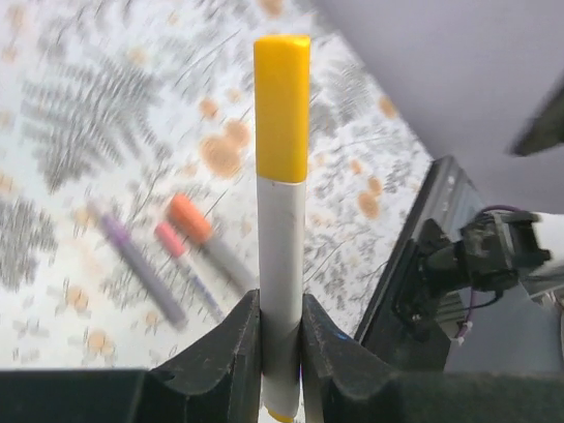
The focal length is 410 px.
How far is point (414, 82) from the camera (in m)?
0.682
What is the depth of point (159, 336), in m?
0.313
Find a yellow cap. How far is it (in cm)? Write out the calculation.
Location: (279, 56)
Edges: (282, 35), (282, 181)
Apparent size = 181 − 35 = 146 px
True size ≈ 2.7 cm
Distance = focal length × true size / apparent size = 410 × 2.7 / 146 = 7.6 cm
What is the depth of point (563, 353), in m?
0.777
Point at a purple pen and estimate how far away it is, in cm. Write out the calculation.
Location: (114, 230)
Edges: (100, 210), (180, 324)
Apparent size = √((180 − 100)² + (324 − 210)²) = 139 px
True size ≈ 10.9 cm
Distance = focal length × true size / apparent size = 410 × 10.9 / 139 = 32.2 cm
